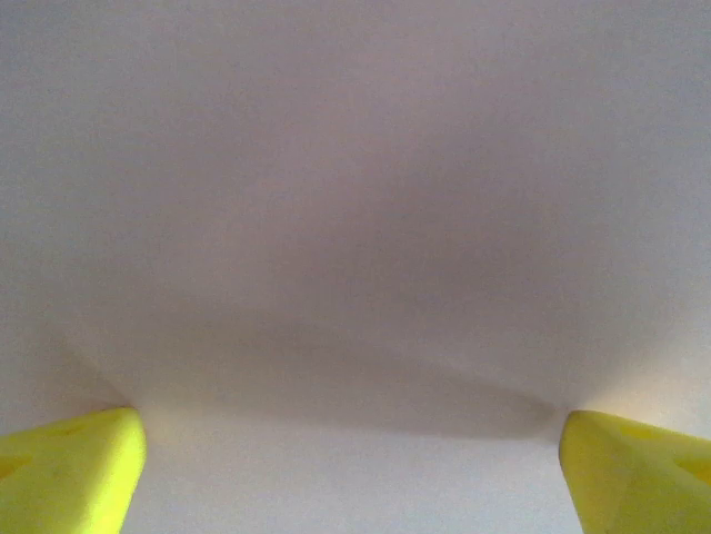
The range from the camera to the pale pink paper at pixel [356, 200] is 68 millimetres.
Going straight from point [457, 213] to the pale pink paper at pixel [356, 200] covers 16 millimetres.
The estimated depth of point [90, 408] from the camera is 89 millimetres.
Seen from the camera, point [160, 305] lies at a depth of 77 millimetres.
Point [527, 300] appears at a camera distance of 77 millimetres.
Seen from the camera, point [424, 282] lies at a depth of 75 millimetres.
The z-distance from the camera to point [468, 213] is 69 millimetres.
